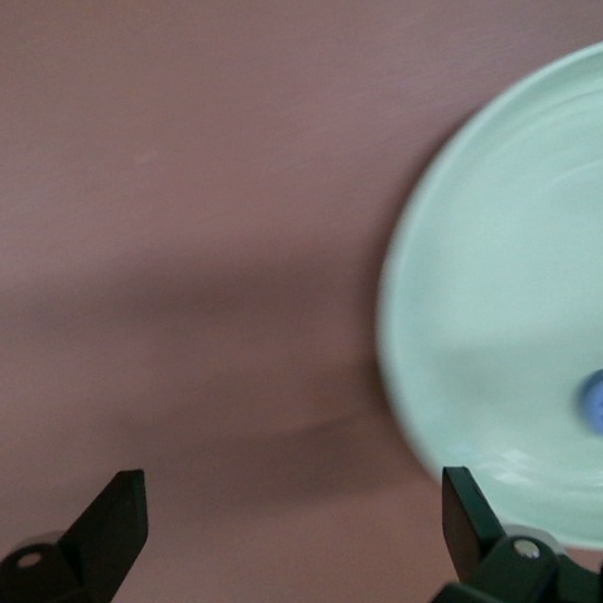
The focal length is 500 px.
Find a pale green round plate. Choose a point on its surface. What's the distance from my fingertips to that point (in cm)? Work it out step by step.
Where the fingertips would meet: pixel (293, 476), depth ~ 16.4 cm
Pale green round plate: pixel (564, 249), depth ~ 20.1 cm
Ahead = object depth - fingertip depth = 20.1 - 16.4 = 3.7 cm
Right of the fingertips ~ 10.7 cm
Down from the fingertips ~ -7.8 cm
Total distance = sqrt(ahead**2 + right**2 + down**2) = sqrt(3.7**2 + 10.7**2 + (-7.8)**2) = 13.7 cm
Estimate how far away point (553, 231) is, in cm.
20.0
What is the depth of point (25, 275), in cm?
20.9
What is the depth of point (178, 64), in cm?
19.2
